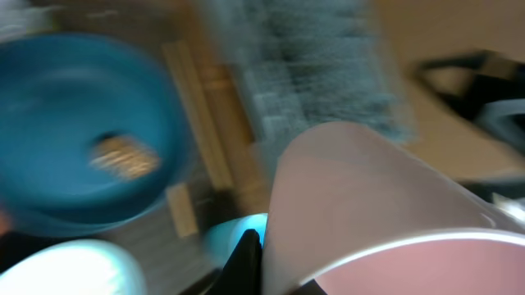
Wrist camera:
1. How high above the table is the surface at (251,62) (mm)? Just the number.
54
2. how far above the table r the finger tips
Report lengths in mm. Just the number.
276
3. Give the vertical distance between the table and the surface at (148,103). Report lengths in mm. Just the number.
23
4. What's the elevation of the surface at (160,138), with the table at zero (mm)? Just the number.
23
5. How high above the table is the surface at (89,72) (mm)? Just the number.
16
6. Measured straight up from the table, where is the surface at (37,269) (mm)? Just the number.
40
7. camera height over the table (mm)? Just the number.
353
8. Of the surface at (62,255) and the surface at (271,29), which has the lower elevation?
surface at (271,29)
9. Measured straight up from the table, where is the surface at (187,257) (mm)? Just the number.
0
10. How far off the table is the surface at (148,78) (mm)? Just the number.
42
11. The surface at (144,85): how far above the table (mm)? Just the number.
34
